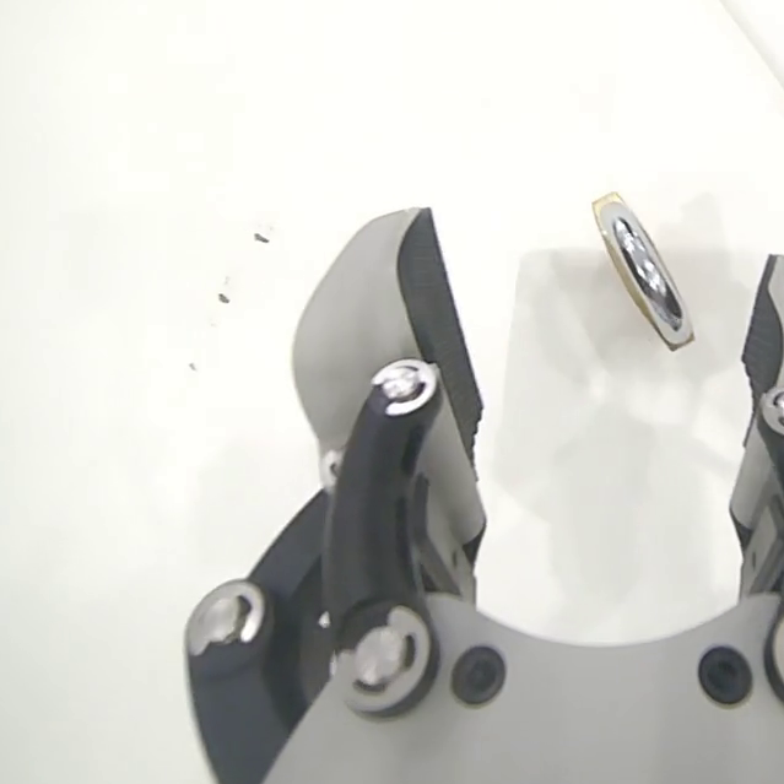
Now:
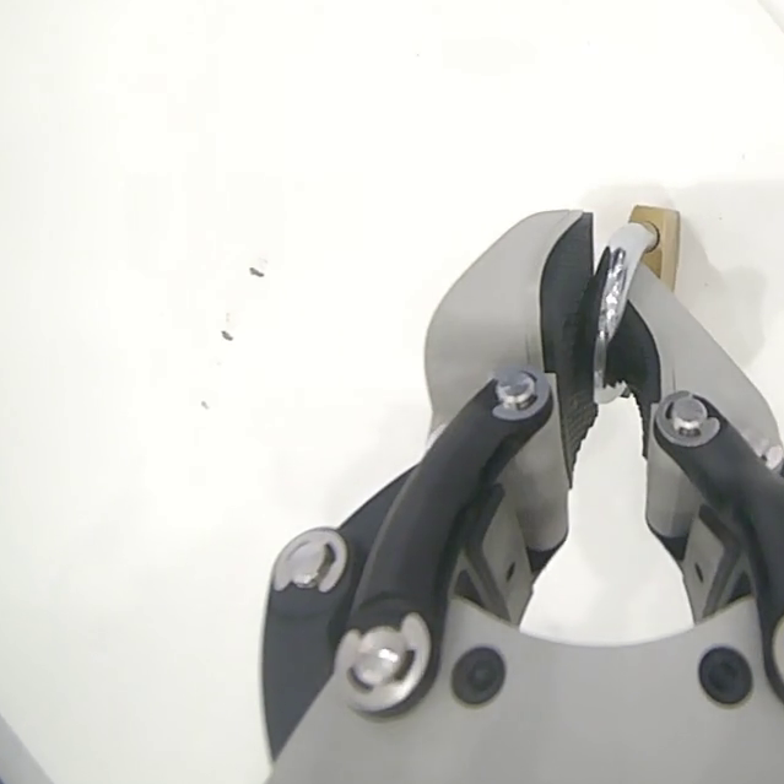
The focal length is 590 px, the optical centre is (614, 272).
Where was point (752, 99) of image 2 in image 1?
[730, 108]
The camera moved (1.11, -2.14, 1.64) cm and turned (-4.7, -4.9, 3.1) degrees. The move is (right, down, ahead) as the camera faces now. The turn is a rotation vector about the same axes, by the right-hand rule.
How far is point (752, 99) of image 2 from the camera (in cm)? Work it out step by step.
Same point in image 1: (730, 108)
Lens distortion: small
With the camera's turn undone = (730, 108) rotated by (4.7, 4.9, -3.1) degrees = (777, 43)
Shift in y = 43 - 99 = -56 px
Pixels from centre = 43 - 272 = -229 px
Depth = (focal length × move down - pixels from centre × move ahead) / shift = (590 × (-2.14) - (-229) × 1.64) / (-56) = (-1262.6 - (-375.56)) / (-56) = -887.04 / (-56) = 15.8 cm
